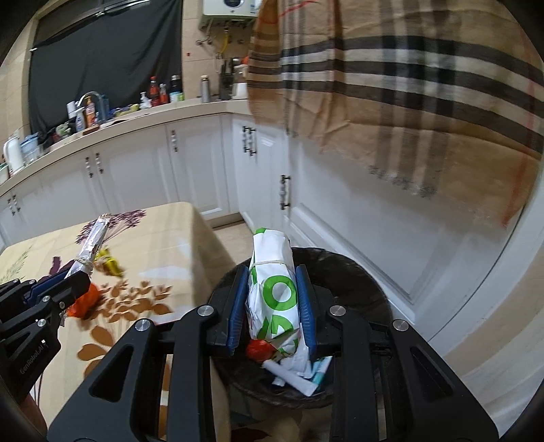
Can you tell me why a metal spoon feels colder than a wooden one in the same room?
Metal conducts heat away from the hand faster than wood does.
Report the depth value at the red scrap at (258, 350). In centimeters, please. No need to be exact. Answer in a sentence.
That's 28cm.
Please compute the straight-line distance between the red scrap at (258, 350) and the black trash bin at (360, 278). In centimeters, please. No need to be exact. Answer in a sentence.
They're about 20cm apart.
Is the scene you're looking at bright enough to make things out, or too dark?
It is bright enough to make things out clearly.
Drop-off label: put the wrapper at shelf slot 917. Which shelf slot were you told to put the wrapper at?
Shelf slot 917
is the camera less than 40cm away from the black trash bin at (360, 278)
yes
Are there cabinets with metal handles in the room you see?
Yes, there are white cabinets with metal handles.
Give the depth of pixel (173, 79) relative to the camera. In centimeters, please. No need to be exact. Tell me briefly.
About 118cm.
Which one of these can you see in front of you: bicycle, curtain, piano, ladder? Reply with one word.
Curtain
